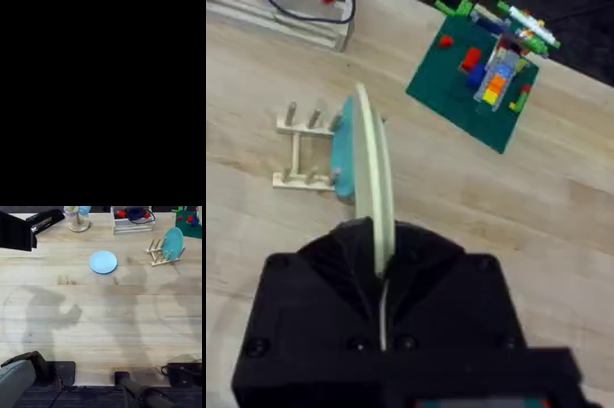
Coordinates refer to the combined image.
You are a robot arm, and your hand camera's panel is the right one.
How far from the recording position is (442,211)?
1.773ft

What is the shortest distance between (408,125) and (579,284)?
0.325 meters

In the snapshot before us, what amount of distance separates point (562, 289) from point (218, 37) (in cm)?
54.8

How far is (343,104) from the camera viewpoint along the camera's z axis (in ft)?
1.537

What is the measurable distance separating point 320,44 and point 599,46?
172.9 cm

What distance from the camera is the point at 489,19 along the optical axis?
51.5cm

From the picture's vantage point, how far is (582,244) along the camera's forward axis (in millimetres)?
612

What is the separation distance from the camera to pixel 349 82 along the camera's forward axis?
52.6 cm

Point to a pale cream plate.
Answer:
(371, 170)

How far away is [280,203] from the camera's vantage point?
18.37 inches

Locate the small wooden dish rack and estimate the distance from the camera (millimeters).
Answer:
[301,148], 486 millimeters

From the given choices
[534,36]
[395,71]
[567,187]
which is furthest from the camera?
[567,187]

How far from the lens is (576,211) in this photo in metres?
0.619

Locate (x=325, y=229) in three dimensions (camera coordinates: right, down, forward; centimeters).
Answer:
(-9.9, 3.0, 48.0)

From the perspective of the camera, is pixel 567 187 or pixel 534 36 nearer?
pixel 534 36

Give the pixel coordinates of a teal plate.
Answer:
(347, 160)

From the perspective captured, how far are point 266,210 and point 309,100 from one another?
0.147 m

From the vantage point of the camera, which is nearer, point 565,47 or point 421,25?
point 421,25

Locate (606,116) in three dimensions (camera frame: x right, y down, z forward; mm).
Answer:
(308, -139, 677)

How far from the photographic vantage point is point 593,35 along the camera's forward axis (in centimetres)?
187.2

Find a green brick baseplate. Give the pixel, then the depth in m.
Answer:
(448, 88), 0.576 m
